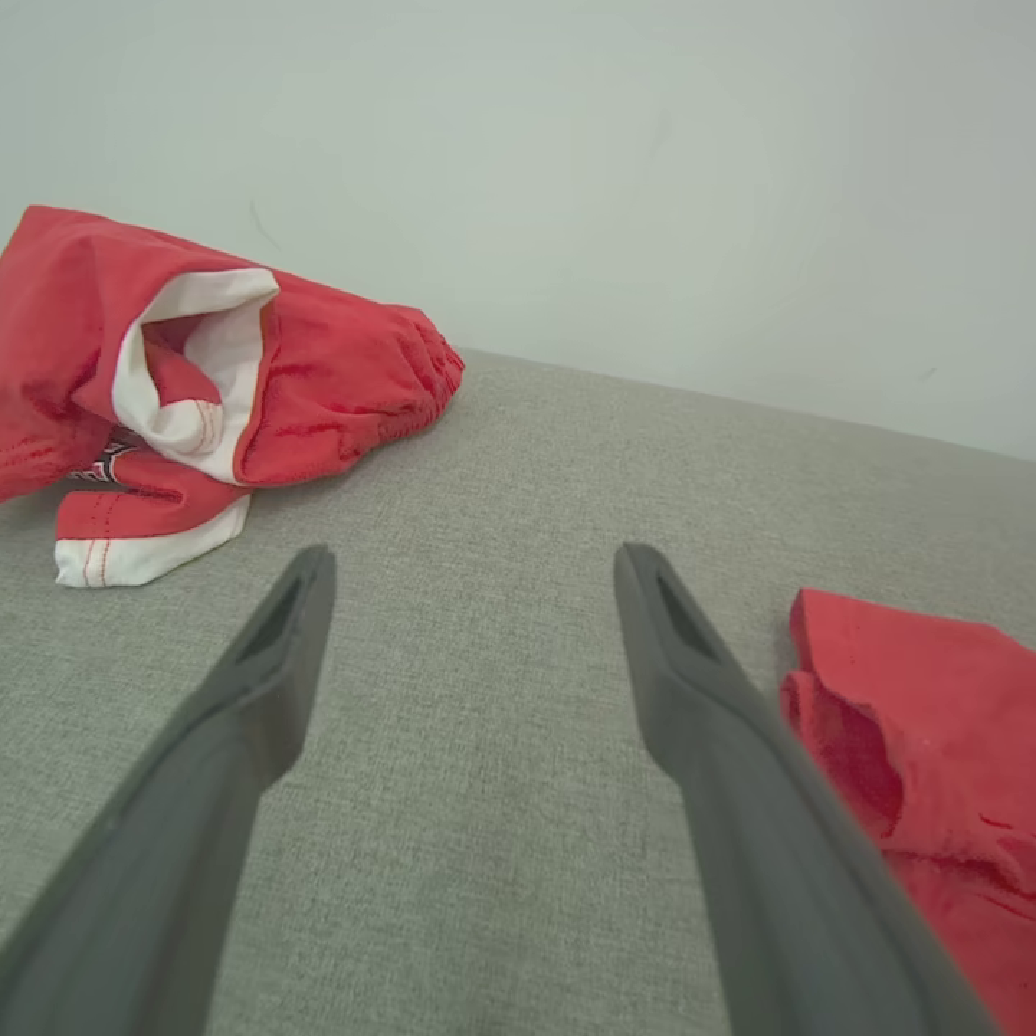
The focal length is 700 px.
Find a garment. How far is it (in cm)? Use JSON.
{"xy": [182, 376], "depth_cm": 25.1}
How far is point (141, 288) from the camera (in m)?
0.222
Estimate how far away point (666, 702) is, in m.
0.086
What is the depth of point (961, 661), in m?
0.233
